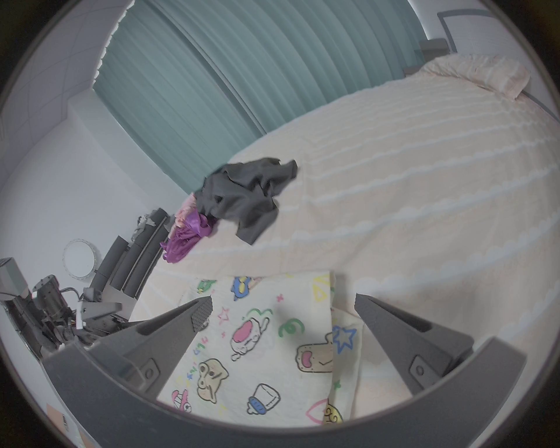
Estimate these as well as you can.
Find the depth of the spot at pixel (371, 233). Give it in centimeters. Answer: 16.1 centimeters
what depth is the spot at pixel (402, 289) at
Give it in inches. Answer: 4.2 inches
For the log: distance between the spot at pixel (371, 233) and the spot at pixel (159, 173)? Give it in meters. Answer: 2.571 meters
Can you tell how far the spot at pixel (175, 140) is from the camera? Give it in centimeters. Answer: 145.5 centimeters
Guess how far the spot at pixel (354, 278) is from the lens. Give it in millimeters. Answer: 141 millimeters
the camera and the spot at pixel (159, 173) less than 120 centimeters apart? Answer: No
